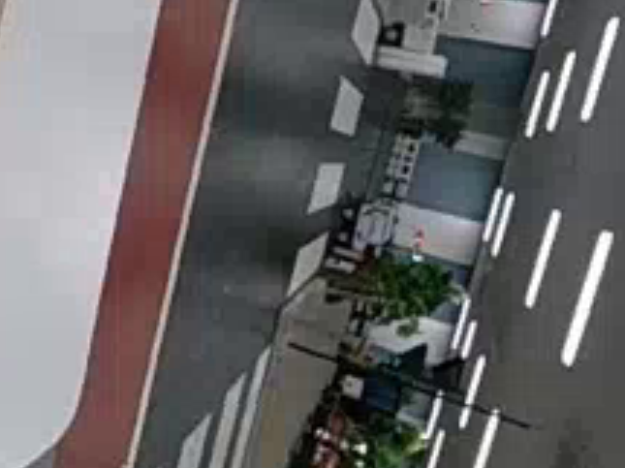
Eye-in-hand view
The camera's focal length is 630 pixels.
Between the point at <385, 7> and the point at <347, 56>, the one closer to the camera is the point at <347, 56>.
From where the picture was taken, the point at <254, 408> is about 6.51 m away.
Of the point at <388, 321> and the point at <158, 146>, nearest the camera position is the point at <158, 146>.
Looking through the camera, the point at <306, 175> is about 6.09 m away.
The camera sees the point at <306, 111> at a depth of 5.35 m.
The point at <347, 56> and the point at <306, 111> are 1.58 m apart.
